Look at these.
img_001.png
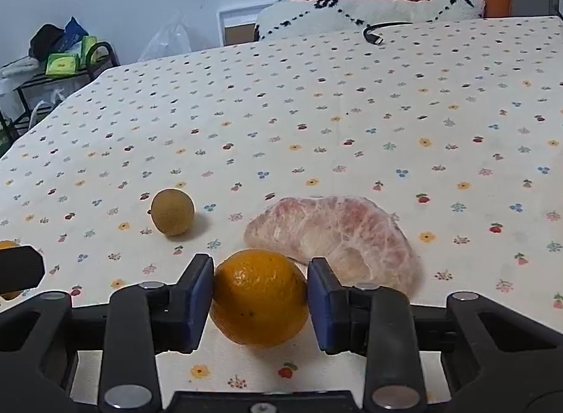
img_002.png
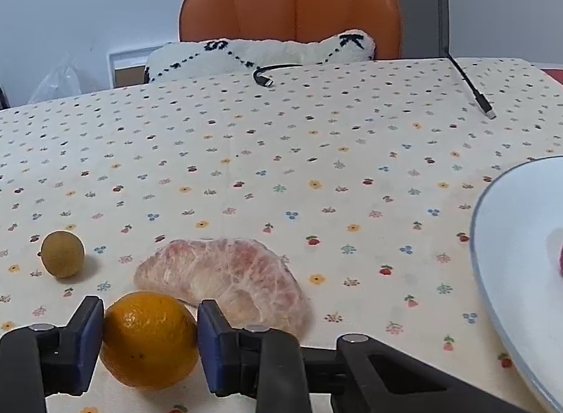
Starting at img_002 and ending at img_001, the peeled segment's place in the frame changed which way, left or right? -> right
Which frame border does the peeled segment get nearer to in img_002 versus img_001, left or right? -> left
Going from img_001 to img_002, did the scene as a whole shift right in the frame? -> no
